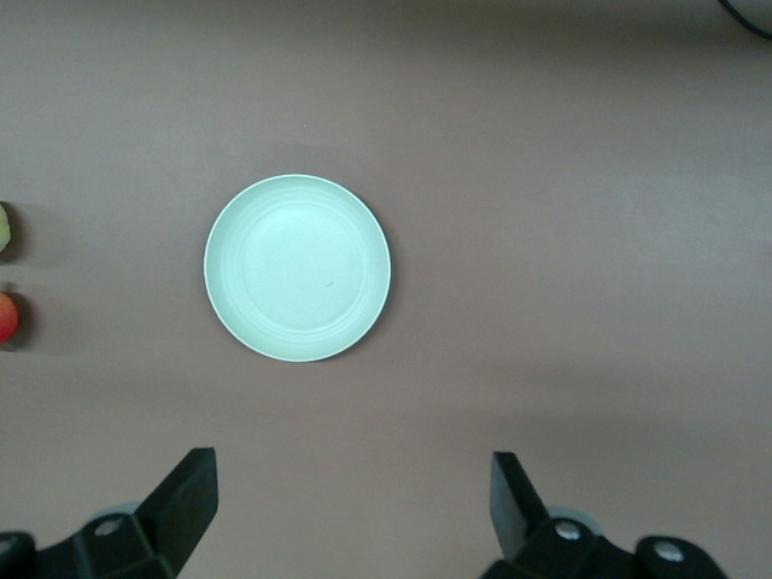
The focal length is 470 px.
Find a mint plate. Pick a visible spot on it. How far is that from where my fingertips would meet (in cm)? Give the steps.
Where the fingertips would meet: pixel (358, 461), depth ≈ 16.4 cm
Mint plate: pixel (298, 267), depth ≈ 58.2 cm
Ahead = object depth - fingertip depth = 58.2 - 16.4 = 41.8 cm
Right of the fingertips ≈ -10.2 cm
Down from the fingertips ≈ -9.0 cm
Total distance = √(ahead² + right² + down²) = √(41.8² + (-10.2)² + (-9.0)²) = 44.0 cm
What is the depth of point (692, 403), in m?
0.585
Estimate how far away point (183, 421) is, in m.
0.610
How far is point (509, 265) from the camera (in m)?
0.580
